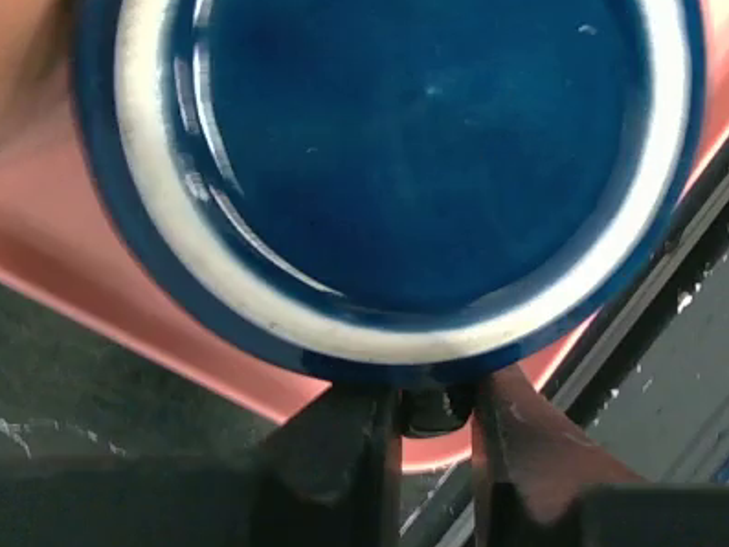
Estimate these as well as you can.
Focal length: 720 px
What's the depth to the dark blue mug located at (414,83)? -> ~8.8 cm
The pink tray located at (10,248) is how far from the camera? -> ~16.3 cm
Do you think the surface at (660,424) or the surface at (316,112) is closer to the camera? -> the surface at (316,112)
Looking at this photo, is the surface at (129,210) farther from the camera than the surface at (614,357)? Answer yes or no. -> no
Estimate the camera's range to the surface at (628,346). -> ~21.4 cm
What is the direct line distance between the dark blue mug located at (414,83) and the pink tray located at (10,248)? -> ~11.2 cm
